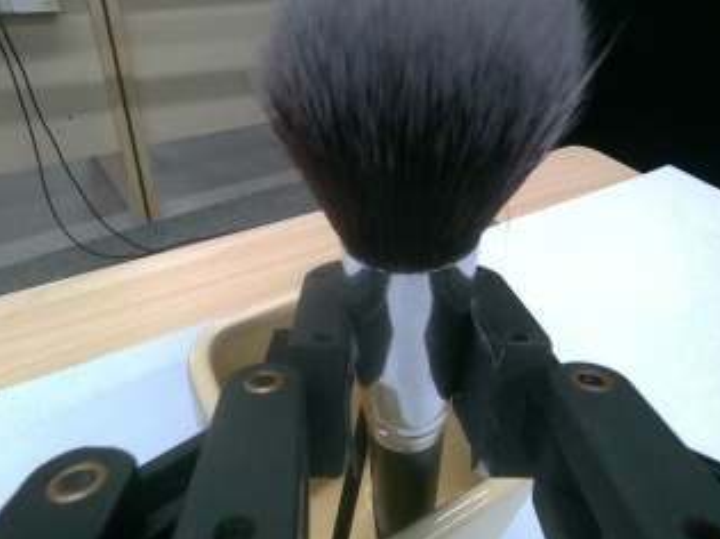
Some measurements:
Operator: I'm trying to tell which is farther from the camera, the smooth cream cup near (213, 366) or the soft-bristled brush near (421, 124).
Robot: the smooth cream cup
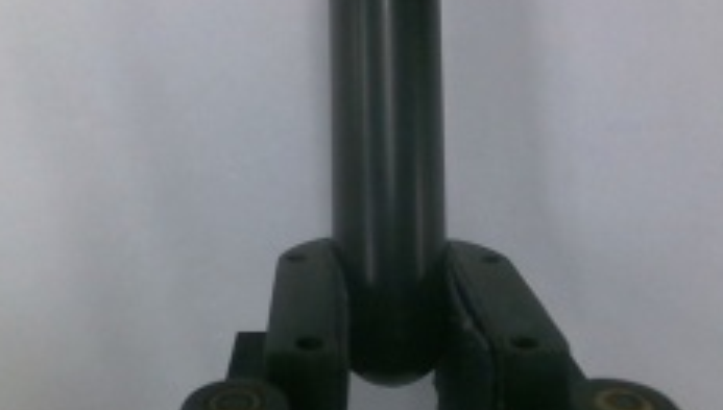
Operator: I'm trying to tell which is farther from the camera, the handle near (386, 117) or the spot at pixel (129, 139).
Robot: the spot at pixel (129, 139)
